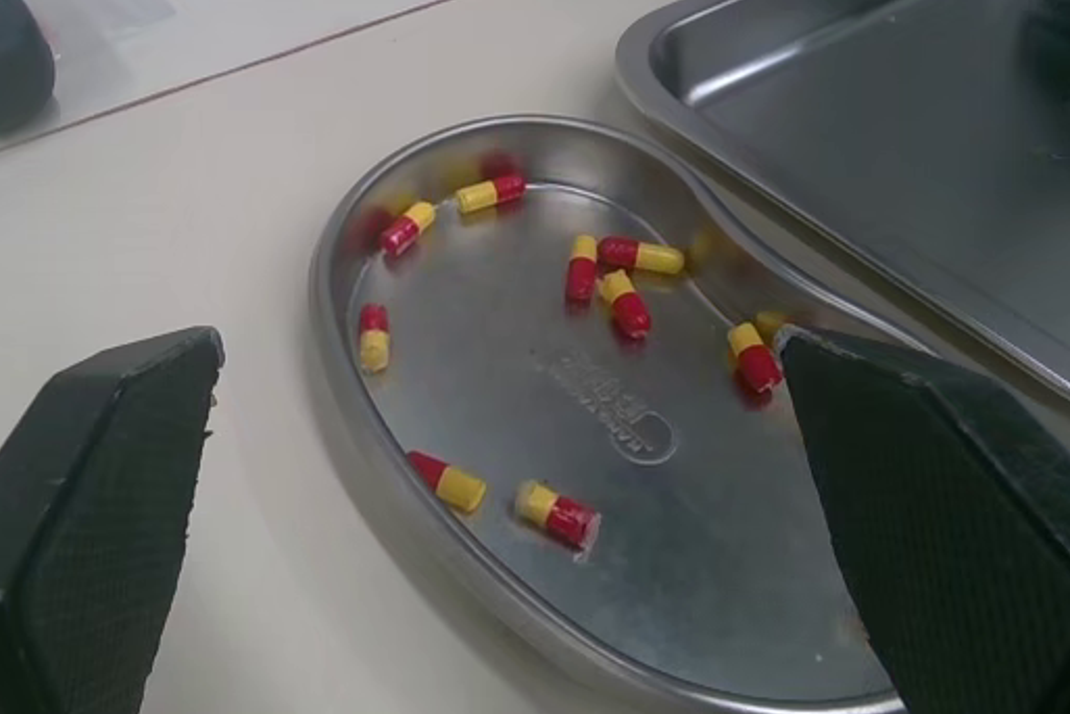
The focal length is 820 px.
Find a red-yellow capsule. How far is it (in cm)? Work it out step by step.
Location: (758, 370)
Edges: (732, 329), (770, 388)
Size in the image = sqrt((770 - 732)^2 + (388 - 329)^2) = 70 px
True size ≈ 1.8 cm
Depth = focal length * true size / size in the image = 820 * 1.8 / 70 = 21.1 cm
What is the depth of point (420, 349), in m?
0.21
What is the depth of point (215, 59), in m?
0.31
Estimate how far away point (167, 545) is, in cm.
8.3
